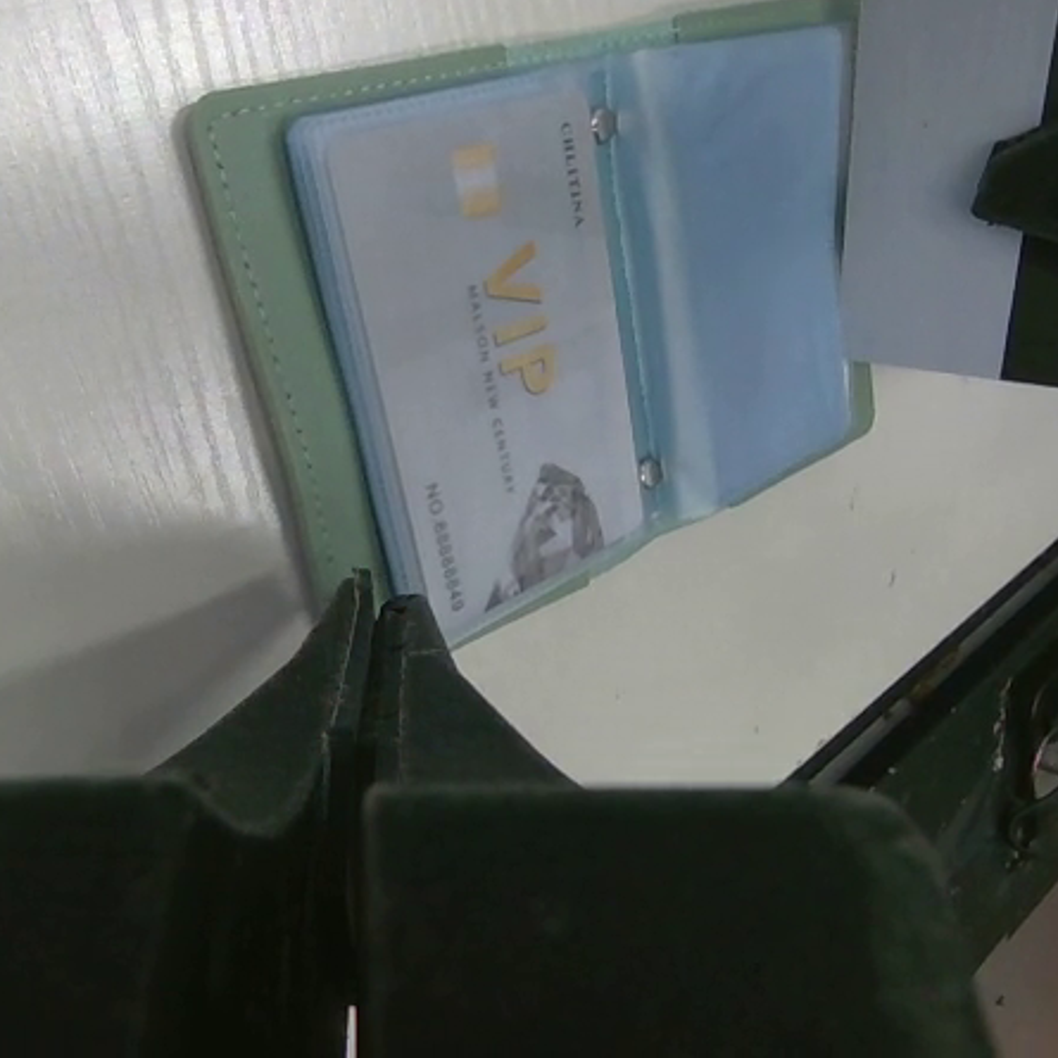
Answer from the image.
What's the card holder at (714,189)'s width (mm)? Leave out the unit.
98
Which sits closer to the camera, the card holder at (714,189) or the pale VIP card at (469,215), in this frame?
pale VIP card
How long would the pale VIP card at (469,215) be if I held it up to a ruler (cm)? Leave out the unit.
8.9
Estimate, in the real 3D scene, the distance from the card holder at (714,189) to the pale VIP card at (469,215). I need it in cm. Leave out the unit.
6.0
